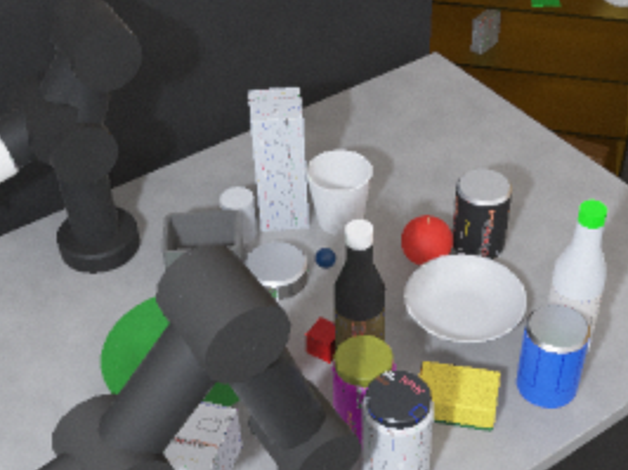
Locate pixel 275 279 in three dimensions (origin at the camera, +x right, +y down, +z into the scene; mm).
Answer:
(-51, 60, 1314)

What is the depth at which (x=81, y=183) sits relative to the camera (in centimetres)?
128.3

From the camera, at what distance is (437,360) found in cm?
124.9

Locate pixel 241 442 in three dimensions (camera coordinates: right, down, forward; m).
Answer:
(-0.084, 0.244, 1.168)

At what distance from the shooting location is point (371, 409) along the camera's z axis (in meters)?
1.016

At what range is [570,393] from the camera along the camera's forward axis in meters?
1.171

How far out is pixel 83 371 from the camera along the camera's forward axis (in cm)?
125.7

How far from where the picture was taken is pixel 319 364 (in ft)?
4.102

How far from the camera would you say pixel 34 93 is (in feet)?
4.117

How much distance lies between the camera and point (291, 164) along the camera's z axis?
1.357 metres

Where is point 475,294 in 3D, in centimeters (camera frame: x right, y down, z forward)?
(21.5, 7.9, 132.4)

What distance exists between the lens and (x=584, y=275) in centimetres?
113.6
